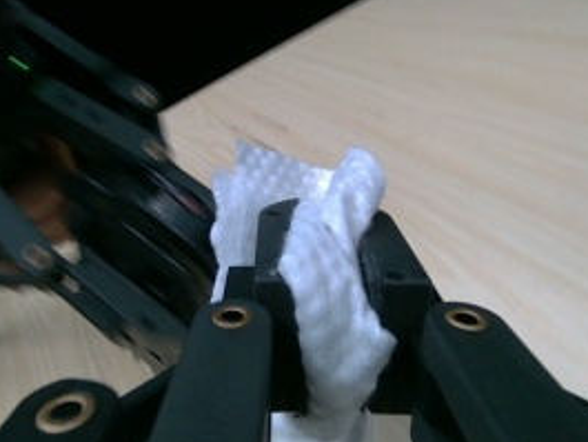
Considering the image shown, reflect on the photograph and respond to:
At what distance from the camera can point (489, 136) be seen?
31.8 cm

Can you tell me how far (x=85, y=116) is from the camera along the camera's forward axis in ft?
0.503

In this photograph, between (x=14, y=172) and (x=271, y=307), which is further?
(x=14, y=172)

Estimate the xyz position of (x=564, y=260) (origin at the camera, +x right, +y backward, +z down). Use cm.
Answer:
(12.7, -23.2, 1.9)

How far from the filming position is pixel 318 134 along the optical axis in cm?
38.3

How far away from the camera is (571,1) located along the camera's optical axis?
0.424 m

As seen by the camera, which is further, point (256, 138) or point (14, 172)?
point (256, 138)

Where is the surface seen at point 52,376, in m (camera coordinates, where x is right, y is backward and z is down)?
(-0.138, -0.271, 0.089)

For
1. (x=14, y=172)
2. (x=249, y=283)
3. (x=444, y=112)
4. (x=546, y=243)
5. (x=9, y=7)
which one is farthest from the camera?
(x=444, y=112)

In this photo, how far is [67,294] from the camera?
0.133m

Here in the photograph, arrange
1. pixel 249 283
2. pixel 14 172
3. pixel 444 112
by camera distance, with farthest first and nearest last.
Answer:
pixel 444 112 → pixel 14 172 → pixel 249 283

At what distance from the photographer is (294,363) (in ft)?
0.256

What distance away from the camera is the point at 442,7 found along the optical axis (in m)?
0.497

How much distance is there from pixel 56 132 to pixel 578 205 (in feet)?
0.812

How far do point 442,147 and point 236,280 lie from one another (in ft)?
0.880

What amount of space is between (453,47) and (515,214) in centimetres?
22.0

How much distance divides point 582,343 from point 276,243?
0.570 ft

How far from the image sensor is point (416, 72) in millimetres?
412

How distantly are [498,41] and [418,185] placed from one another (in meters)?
0.194

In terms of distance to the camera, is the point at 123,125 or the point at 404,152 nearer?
the point at 123,125

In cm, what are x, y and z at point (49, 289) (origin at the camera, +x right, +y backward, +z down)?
(-6.9, -13.3, 1.9)

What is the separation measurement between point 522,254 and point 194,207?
0.172 meters

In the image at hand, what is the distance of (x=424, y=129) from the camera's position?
34.5 centimetres
